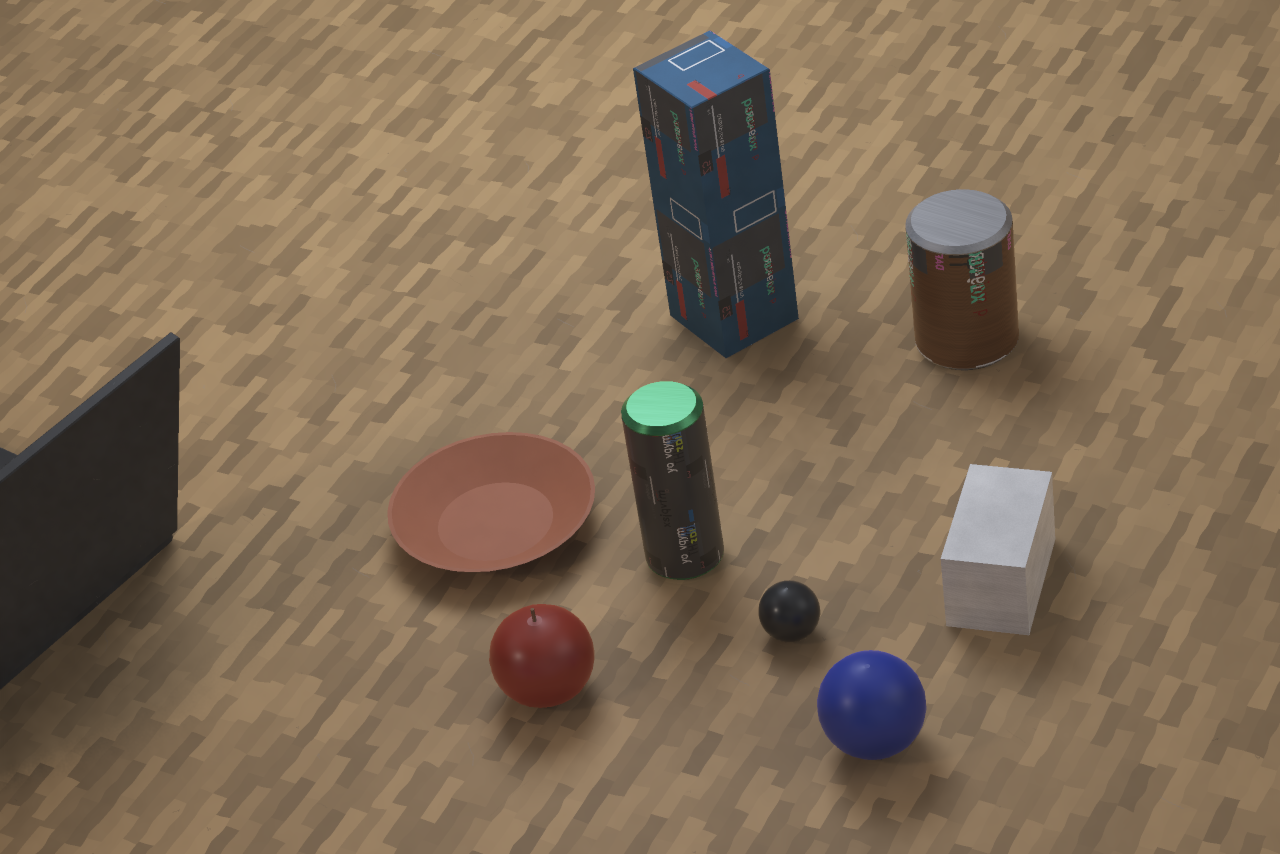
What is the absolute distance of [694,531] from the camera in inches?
76.06

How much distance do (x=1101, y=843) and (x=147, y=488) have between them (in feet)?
2.23

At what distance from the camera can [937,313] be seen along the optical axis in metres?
2.06

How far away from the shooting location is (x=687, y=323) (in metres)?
2.16

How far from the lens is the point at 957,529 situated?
73.96 inches

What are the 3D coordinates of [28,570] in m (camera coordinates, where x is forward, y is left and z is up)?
(1.901, 0.394, -0.092)

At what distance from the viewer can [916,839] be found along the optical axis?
5.781 ft

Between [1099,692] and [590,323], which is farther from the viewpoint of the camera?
[590,323]

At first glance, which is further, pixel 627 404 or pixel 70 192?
pixel 70 192

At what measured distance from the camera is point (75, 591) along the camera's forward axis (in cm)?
197.5

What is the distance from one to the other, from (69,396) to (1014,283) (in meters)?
0.70

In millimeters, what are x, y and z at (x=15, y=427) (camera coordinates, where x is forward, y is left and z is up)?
(2180, 461, 0)

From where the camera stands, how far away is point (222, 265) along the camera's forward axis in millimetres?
2305

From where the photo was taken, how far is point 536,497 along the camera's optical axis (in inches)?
80.27

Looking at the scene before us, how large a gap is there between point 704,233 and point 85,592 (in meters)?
0.49

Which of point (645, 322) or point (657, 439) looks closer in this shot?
point (657, 439)

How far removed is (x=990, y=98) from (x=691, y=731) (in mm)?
713

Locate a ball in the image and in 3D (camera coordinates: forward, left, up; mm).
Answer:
(789,611), at (1877, -95, -117)
